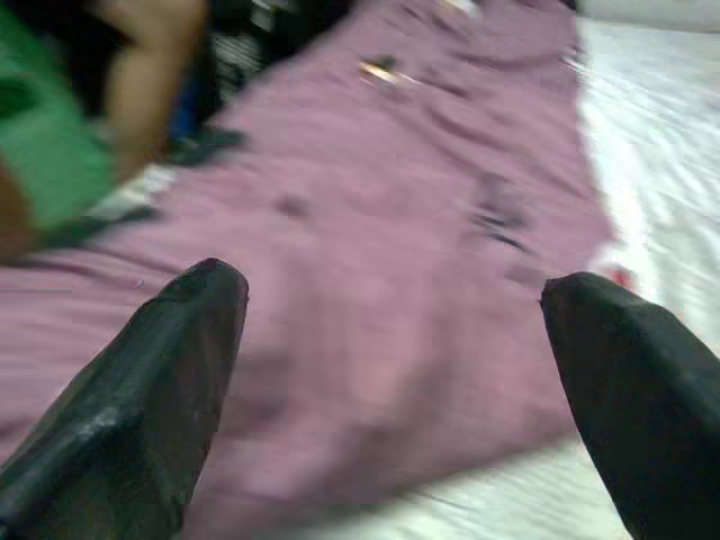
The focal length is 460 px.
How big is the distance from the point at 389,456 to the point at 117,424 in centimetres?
15.6

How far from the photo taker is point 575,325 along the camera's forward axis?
8.8cm

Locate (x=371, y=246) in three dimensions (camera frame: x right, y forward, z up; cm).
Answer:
(0.7, 25.1, 1.0)

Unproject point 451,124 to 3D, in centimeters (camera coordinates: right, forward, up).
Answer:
(10.2, 50.0, 15.5)

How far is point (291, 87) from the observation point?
1.956 ft

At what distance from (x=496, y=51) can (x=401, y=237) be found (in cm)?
58.7

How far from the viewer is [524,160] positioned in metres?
0.434

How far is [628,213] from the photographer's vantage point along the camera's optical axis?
0.437 meters

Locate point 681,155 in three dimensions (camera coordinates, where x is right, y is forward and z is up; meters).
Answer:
(0.386, 0.548, 0.132)

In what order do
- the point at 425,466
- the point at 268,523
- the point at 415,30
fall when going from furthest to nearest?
the point at 415,30
the point at 425,466
the point at 268,523

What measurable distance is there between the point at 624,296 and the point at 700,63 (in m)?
1.082

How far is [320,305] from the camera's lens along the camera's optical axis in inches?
7.78

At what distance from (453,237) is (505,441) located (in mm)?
149

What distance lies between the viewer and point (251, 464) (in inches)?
6.58

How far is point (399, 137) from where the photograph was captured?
19.19 inches

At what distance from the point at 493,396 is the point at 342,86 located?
47.8cm

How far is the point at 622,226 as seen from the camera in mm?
418

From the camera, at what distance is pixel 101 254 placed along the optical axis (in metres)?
0.295

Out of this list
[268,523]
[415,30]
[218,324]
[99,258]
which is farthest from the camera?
[415,30]

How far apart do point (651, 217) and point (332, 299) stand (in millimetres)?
376

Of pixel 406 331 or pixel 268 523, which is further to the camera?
pixel 406 331

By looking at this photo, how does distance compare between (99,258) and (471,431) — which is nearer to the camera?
(471,431)

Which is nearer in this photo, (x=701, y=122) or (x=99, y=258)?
(x=99, y=258)
